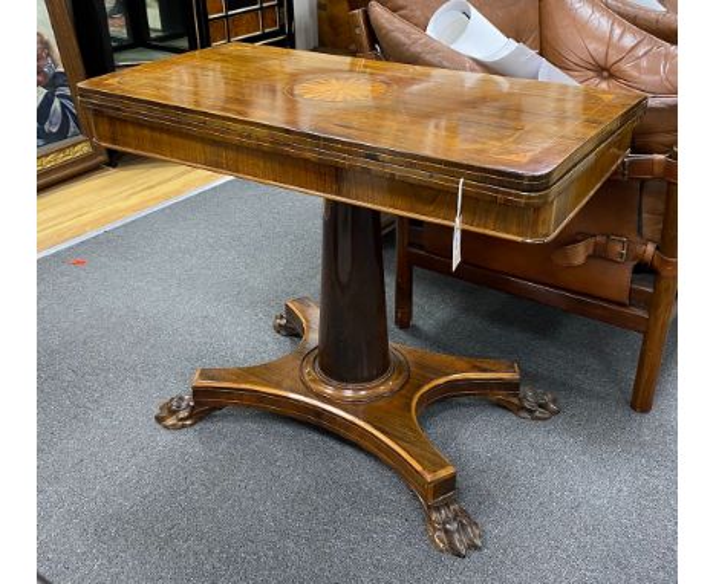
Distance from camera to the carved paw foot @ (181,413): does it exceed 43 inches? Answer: yes
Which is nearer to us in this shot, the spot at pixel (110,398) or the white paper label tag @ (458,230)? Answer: the white paper label tag @ (458,230)
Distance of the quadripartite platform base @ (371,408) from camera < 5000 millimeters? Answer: yes
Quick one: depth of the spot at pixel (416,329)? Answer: 285.3 centimeters
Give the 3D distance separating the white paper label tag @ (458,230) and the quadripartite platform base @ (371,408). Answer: 64.6 centimeters
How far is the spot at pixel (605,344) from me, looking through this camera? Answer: 277.0 centimeters
